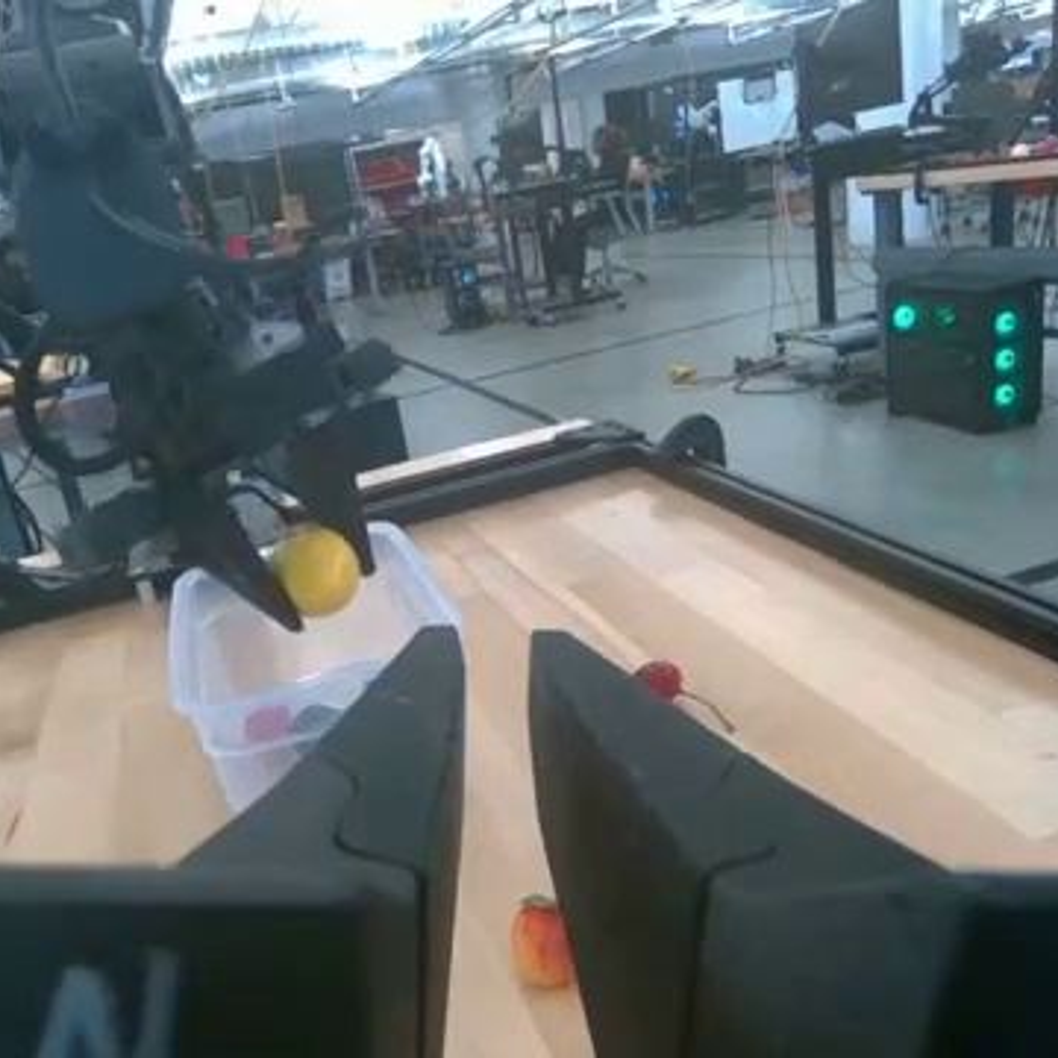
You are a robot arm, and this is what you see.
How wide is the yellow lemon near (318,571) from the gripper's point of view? Probably around 1.4 in.
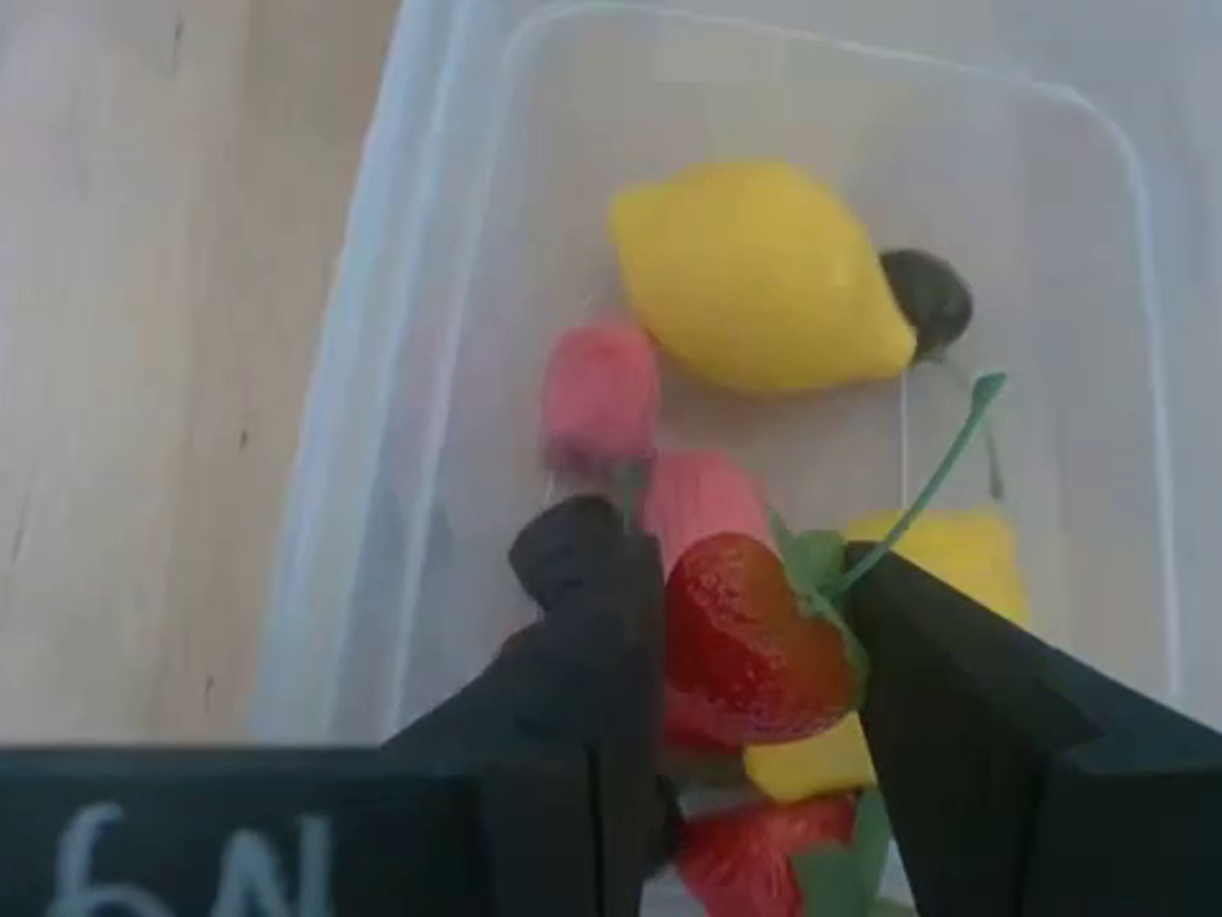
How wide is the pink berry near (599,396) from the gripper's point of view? Probably around 0.9 in.
